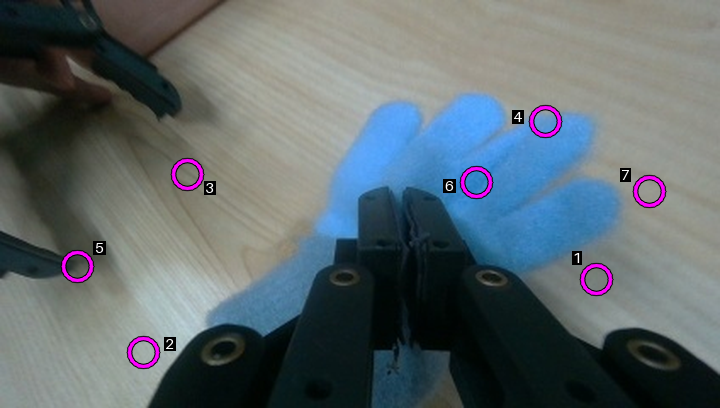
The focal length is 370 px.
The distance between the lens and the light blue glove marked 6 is 0.121 m.
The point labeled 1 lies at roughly 0.131 m from the camera.
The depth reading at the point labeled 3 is 0.187 m.
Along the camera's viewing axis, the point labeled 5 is 0.174 m out.
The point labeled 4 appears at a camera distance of 0.164 m.
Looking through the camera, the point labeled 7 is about 0.143 m away.
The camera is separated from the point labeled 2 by 0.149 m.
